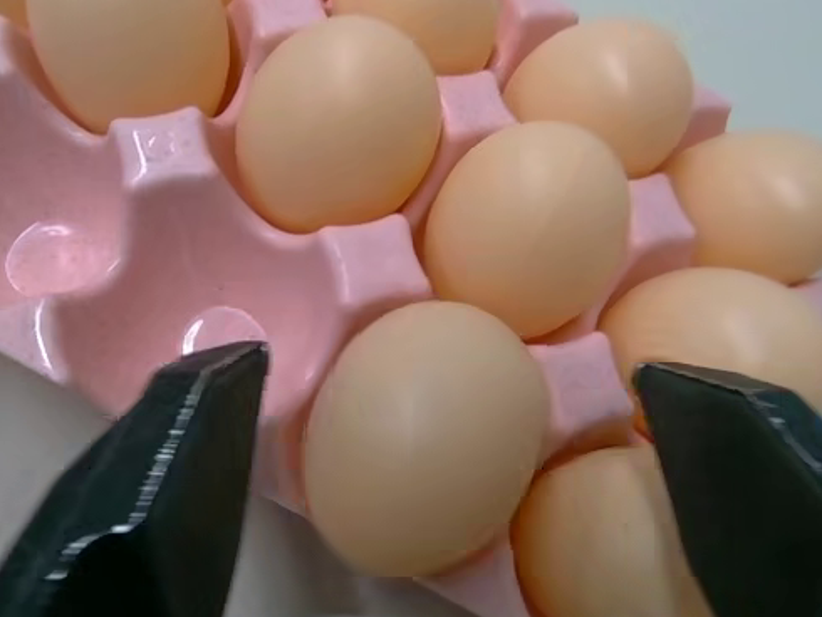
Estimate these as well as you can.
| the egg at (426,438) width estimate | 4 cm |
